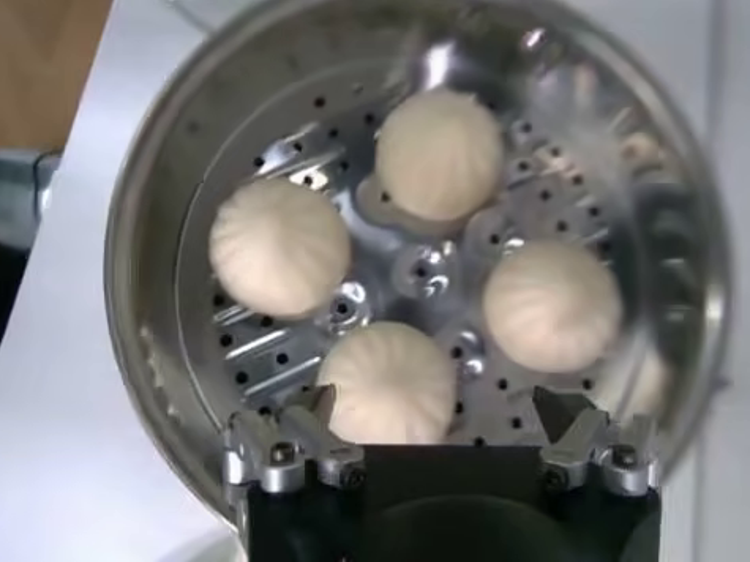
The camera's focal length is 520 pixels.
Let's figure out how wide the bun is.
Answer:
0.072 m
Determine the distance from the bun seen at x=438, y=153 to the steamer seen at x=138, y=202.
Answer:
0.150 m
